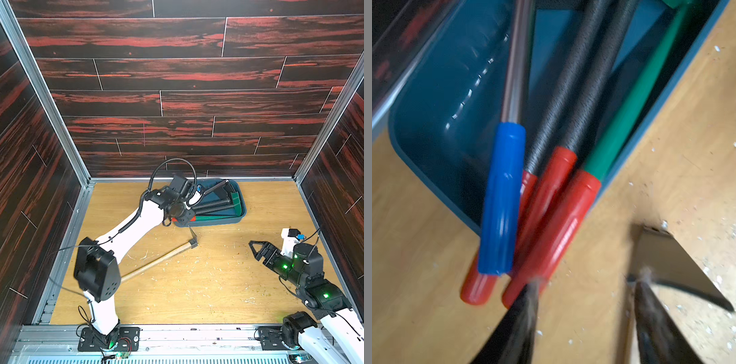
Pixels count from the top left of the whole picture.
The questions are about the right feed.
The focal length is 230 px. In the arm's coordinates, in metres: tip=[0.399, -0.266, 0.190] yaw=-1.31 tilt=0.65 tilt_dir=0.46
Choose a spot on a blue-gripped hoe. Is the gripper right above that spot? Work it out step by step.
Blue-gripped hoe: at (501, 198)
Spot straight below the gripper: (600, 235)
Offset right in the picture: about -0.069 m
Offset up in the picture: about 0.039 m
Picture right, in the arm's axes = (cos(yaw), sin(yaw)) = (cos(-1.31), sin(-1.31)) = (0.258, -0.966)
Picture up, in the arm's axes = (-sin(yaw), cos(yaw)) = (0.966, 0.258)
Move = offset right * picture right + offset up * picture up = -0.069 * (0.258, -0.966) + 0.039 * (0.966, 0.258) = (0.020, 0.077) m
Target = tip + move = (0.399, -0.266) + (0.020, 0.077) = (0.419, -0.189) m
Length of the move = sqrt(0.020^2 + 0.077^2) = 0.080 m
Lined up (within 0.02 m)? 0.080 >= 0.02, so no
